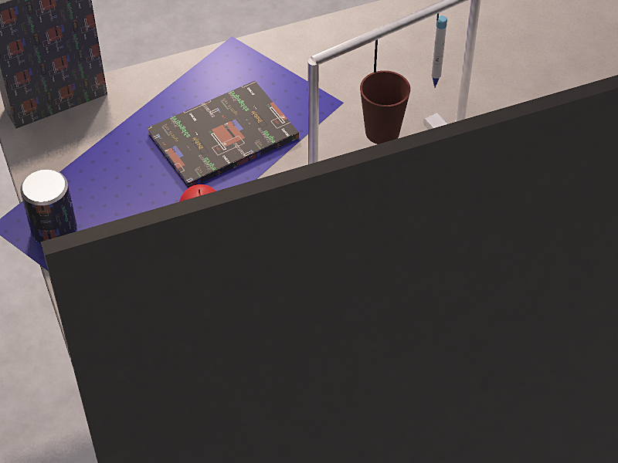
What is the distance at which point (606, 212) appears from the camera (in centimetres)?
181.9

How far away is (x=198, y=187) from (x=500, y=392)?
23.00 inches

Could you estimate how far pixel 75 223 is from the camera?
2.132m

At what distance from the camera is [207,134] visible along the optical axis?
7.414 feet

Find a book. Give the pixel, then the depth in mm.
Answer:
(222, 133), 2261 mm

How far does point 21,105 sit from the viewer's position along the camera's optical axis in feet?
7.403

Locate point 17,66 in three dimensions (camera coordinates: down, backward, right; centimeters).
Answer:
(-27.4, -219.1, -48.4)

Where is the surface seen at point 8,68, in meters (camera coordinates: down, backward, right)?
(-0.270, -2.183, -0.498)

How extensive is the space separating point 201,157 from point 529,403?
2.245ft

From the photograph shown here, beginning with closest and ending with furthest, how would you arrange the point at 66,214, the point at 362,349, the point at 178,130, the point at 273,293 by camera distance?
1. the point at 273,293
2. the point at 362,349
3. the point at 66,214
4. the point at 178,130

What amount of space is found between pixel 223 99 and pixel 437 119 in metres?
0.375

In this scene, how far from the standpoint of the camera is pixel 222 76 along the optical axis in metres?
2.369

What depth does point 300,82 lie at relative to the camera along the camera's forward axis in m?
2.359

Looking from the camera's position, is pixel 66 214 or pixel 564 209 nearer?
pixel 564 209

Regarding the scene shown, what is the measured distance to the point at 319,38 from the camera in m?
2.432

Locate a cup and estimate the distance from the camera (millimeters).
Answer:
(384,105), 1942 millimeters

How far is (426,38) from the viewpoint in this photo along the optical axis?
2.432 meters

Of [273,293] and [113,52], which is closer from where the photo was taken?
[273,293]

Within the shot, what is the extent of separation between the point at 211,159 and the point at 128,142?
15.5cm
